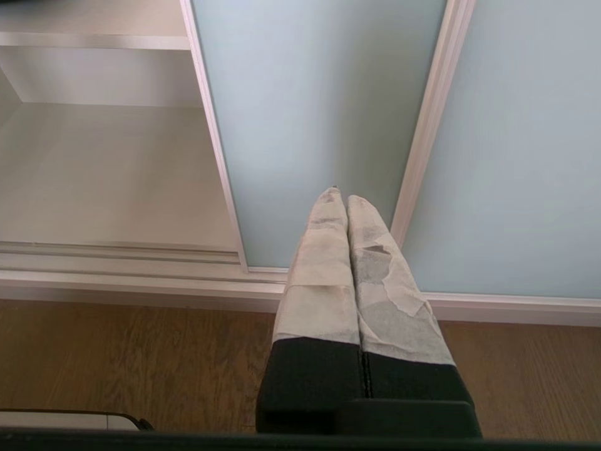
**Question:** Is distance camera to the point at (524,257) smaller than 110cm? Yes or no?
**Answer:** Yes.

**Question:** Quick one: depth of the point at (83,129)? Use centimetres. Number only.
**Answer:** 115.9

**Question:** Less than 20cm between the lens and the point at (259,158)? Yes or no?
**Answer:** No.

**Question:** When you look at this photo, can you tell me which of the two, the point at (195,49) or the point at (118,218), is positioned farther away from the camera that took it?
**Answer:** point at (118,218)

